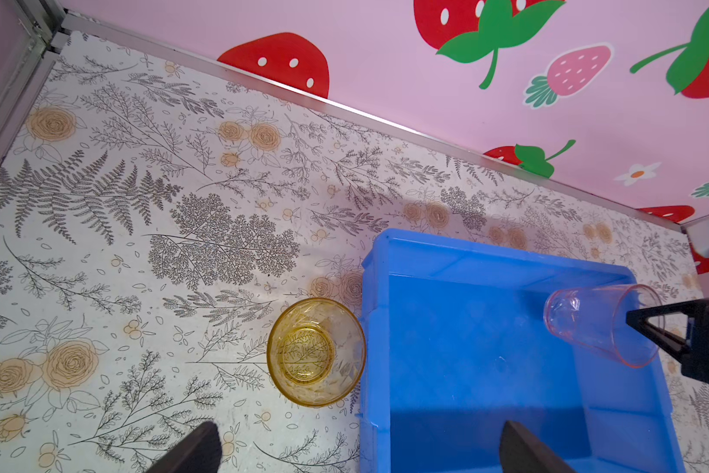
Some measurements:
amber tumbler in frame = YES
